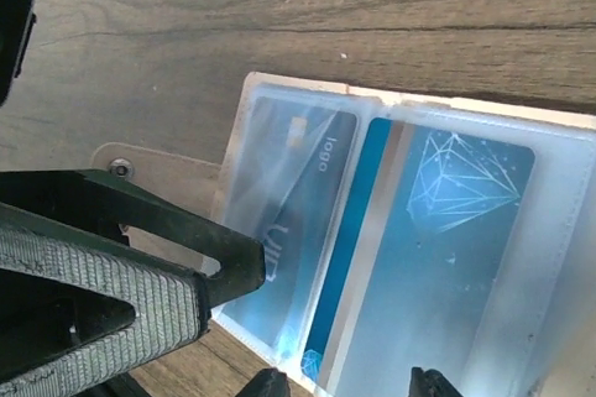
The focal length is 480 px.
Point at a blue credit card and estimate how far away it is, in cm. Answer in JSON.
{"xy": [298, 144], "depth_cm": 16.8}
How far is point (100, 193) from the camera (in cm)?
15.6
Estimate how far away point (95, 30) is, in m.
0.32
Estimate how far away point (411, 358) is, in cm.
13.3
